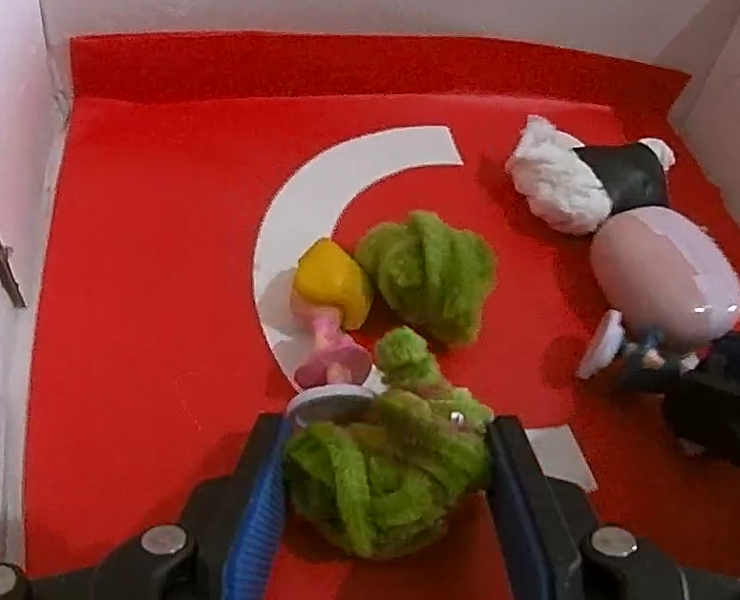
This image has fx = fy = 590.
how far is it the surface at x=621, y=289 to the surface at x=454, y=280
[A] 0.081 meters
[B] 0.056 meters
[C] 0.026 meters
[D] 0.038 meters
Answer: [B]
What is the distance between the camera and the surface at x=454, y=280?
[A] 0.140 meters
[B] 0.073 meters
Answer: [A]
Relative to the camera, is the surface at x=621, y=289 farther off than the surface at x=491, y=115?
[A] Yes
[B] No
Answer: [B]
If I'm looking through this camera, how far away is the surface at x=278, y=122?
[A] 0.098 meters
[B] 0.050 meters
[C] 0.192 meters
[D] 0.026 meters
Answer: [C]
Camera distance of the surface at x=318, y=255?
[A] 0.139 meters
[B] 0.067 meters
[C] 0.291 meters
Answer: [A]
So how far away from us is the surface at x=128, y=307 in this picture?
[A] 0.245 meters
[B] 0.143 meters
Answer: [B]
For this image, determine the depth of the surface at x=67, y=424.
[A] 0.121 meters
[B] 0.257 meters
Answer: [A]
